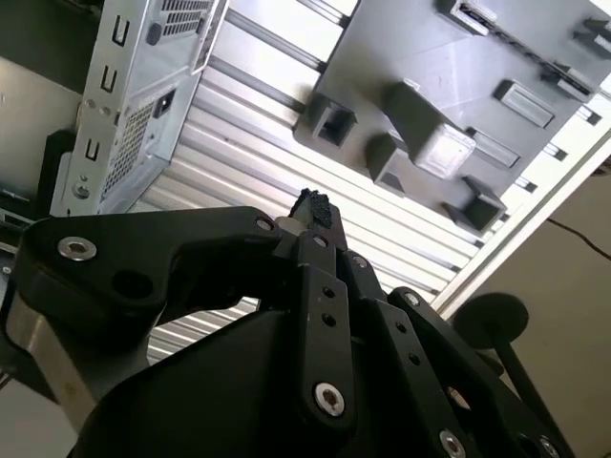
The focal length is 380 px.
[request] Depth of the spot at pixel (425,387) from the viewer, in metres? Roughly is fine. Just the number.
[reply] 0.07
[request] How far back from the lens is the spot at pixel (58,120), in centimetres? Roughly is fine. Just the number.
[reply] 20
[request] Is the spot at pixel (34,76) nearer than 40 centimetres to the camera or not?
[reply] Yes.
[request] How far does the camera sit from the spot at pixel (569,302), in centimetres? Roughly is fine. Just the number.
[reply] 155
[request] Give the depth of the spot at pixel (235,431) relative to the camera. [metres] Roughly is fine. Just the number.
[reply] 0.06
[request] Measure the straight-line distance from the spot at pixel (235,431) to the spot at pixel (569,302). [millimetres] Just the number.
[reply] 1880
